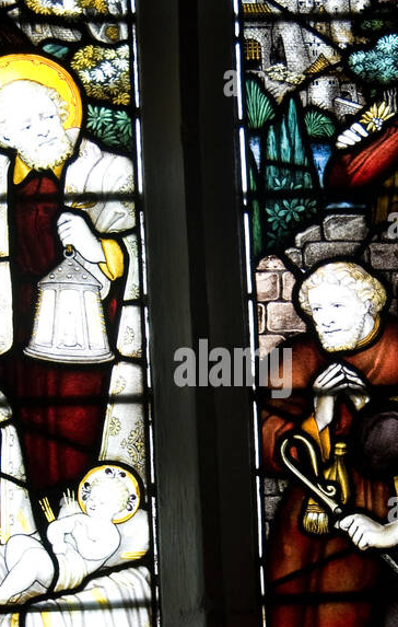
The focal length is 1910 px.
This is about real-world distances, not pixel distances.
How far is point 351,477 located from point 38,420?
0.73 metres

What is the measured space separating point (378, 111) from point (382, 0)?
289mm

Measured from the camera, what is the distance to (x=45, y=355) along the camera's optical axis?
443 centimetres

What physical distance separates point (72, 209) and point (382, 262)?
745 mm

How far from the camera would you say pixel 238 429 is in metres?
4.35

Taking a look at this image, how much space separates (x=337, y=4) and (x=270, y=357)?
2.99 ft

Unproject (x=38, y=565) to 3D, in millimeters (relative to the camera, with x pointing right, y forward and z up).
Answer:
(-362, 4291, -568)

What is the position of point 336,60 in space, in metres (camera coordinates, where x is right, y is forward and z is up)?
(0.33, 4.67, 0.61)

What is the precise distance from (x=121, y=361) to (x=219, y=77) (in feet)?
2.40

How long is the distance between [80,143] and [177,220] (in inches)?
12.5

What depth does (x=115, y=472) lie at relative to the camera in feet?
14.3

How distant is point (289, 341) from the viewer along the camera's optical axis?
4.46 metres

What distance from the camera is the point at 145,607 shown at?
428cm

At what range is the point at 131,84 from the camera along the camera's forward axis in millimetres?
4624

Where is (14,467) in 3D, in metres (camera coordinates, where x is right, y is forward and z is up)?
(-0.42, 4.36, -0.35)

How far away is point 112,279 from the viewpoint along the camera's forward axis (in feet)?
14.7

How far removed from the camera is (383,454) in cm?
442

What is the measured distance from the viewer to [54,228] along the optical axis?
4510 mm
